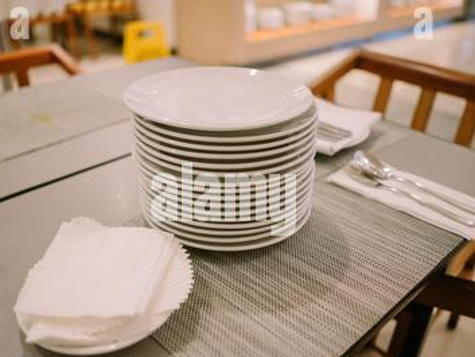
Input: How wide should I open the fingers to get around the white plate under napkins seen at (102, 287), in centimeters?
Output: roughly 18.6cm
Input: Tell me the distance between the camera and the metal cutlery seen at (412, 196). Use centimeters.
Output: roughly 90.6cm
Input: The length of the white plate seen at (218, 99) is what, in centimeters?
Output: roughly 22.0cm
